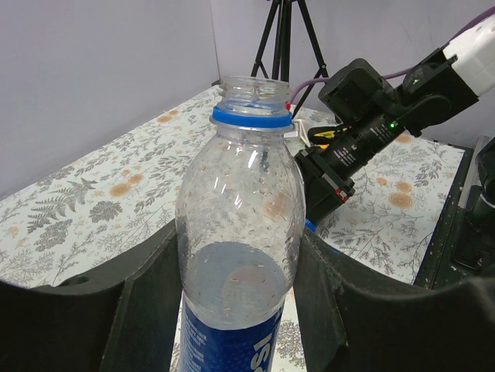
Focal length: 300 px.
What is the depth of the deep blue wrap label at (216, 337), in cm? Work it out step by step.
True size ~ 4.3 cm
Edge pixels: (181, 336), (275, 341)
Apparent size = sqrt((275 - 181)**2 + (341 - 336)**2) = 94 px
Distance = focal length * true size / apparent size = 300 * 4.3 / 94 = 13.7 cm
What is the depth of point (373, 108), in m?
0.390
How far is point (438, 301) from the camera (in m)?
0.040
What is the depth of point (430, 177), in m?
0.579
